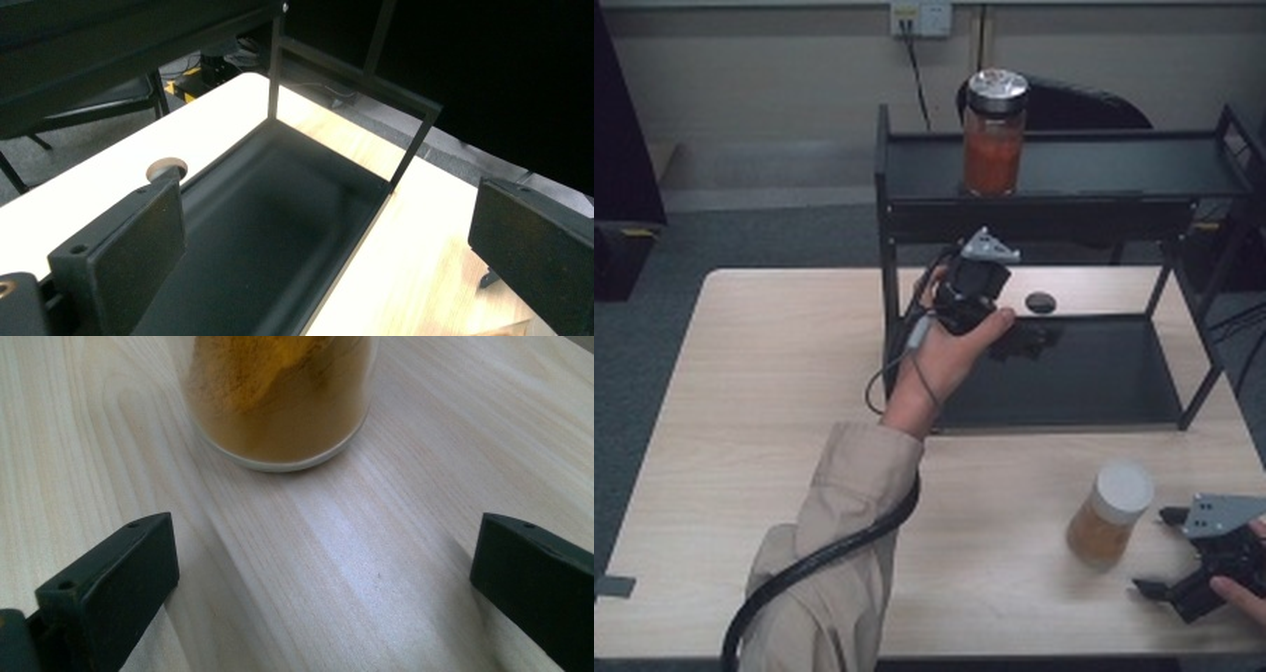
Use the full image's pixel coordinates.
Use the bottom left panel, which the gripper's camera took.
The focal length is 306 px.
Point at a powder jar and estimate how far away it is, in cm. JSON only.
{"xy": [281, 399], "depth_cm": 11.3}
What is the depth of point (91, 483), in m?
0.148
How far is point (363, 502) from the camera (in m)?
0.148
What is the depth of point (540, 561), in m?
0.075
